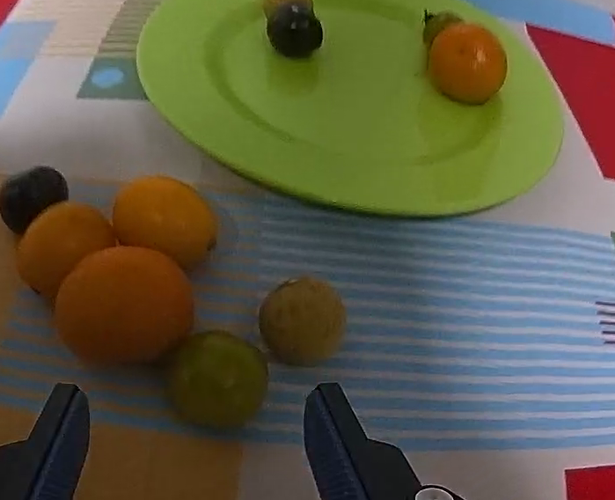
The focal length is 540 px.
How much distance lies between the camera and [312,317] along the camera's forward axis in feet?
0.532

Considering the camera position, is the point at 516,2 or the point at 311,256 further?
the point at 516,2

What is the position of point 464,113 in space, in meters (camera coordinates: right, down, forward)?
(0.082, -0.068, 0.262)

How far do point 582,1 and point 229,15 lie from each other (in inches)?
11.22

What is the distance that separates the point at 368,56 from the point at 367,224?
0.117m

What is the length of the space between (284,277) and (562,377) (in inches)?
4.44

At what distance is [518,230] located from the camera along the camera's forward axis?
22.6 centimetres

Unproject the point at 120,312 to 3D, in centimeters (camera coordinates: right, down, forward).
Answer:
(-5.2, 1.8, 14.3)

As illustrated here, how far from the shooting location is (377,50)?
0.942 ft

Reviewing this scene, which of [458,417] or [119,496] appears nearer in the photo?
[119,496]

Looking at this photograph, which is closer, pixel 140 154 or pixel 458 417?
pixel 458 417

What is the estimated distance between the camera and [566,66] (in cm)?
32.3

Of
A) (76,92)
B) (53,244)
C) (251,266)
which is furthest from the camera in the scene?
(76,92)

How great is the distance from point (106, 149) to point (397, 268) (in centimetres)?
13.4

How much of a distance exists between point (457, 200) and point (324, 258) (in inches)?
2.24

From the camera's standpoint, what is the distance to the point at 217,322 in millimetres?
180

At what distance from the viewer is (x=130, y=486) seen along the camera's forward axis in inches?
5.61

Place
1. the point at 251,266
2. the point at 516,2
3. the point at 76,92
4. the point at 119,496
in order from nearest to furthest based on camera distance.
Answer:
the point at 119,496 → the point at 251,266 → the point at 76,92 → the point at 516,2

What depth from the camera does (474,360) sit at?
0.185 meters

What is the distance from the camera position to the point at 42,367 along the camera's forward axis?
16.0cm

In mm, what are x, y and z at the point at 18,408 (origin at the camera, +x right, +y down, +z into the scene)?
(-91, 52, 150)

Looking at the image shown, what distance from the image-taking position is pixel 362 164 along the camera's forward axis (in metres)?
0.220

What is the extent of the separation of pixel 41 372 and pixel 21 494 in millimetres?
99
